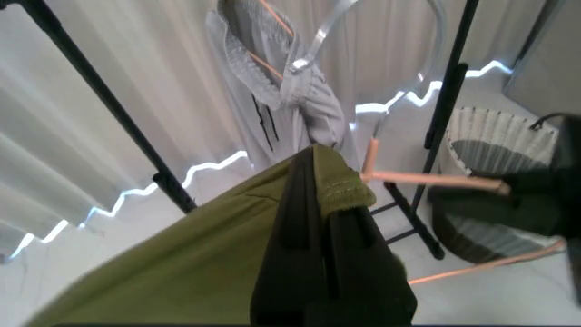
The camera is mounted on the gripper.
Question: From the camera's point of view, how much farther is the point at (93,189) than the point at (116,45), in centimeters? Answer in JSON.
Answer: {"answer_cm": 41}

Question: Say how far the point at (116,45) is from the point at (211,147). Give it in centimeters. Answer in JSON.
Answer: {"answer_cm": 61}

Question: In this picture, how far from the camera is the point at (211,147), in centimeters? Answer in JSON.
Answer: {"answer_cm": 148}

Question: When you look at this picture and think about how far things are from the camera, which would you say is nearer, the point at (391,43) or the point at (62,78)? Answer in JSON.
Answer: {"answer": "point at (62,78)"}

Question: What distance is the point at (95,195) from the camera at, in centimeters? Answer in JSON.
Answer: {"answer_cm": 144}

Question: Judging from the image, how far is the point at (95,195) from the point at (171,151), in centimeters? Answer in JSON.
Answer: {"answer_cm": 44}

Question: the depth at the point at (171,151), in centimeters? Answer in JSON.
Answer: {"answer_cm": 141}

